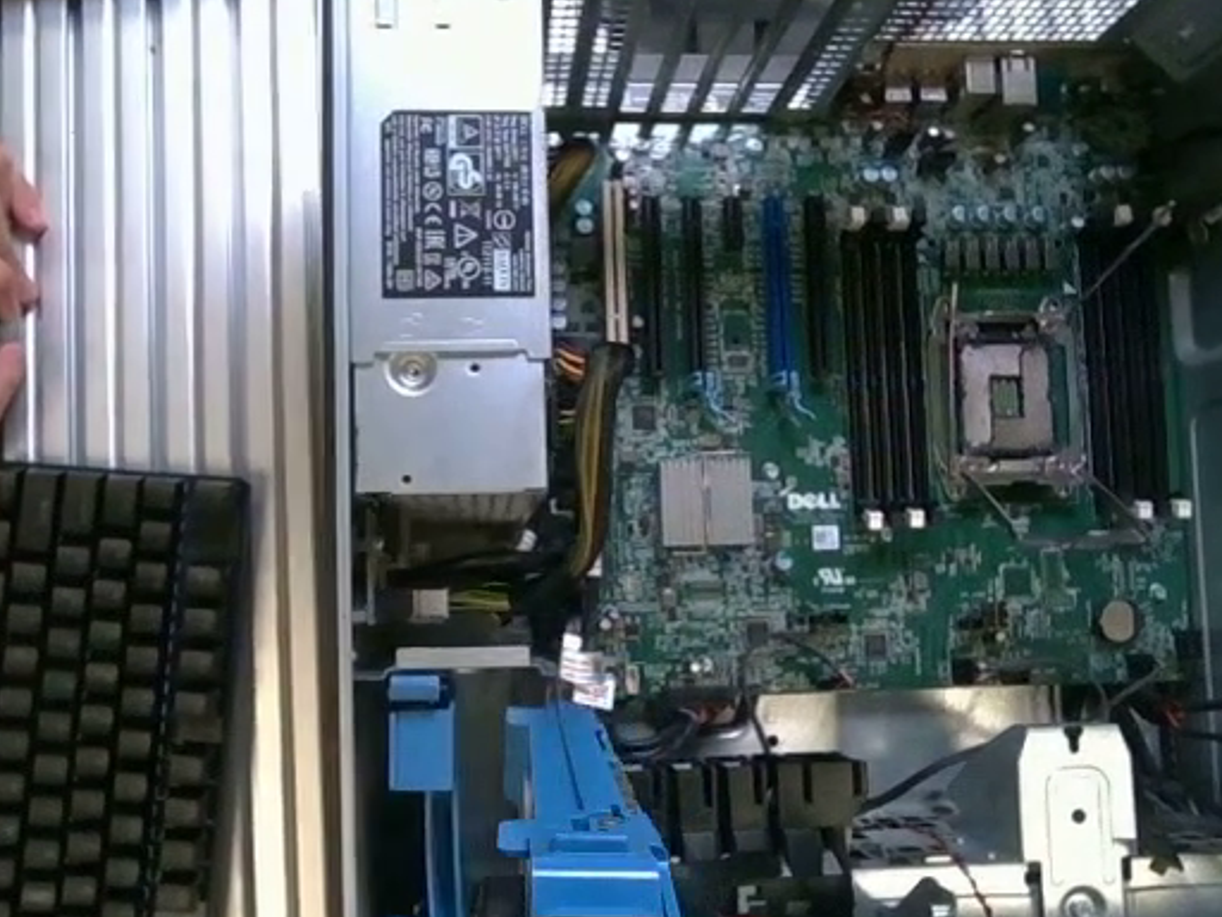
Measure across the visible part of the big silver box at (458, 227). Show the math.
Physical size ~ 6.8 cm
Opposite edges: (339, 230), (544, 226)
Apparent size = sqrt((544 - 339)**2 + (230 - 226)**2) = 205 px
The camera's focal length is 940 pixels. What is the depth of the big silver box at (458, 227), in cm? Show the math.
Distance = focal length * physical size / apparent size = 940 * 6.8 / 205 = 31.2 cm
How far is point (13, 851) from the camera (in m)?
0.429
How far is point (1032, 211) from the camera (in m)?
0.473
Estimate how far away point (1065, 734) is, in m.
0.380
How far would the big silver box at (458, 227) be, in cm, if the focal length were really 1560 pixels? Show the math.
Distance = focal length * physical size / apparent size = 1560 * 6.8 / 205 = 51.7 cm
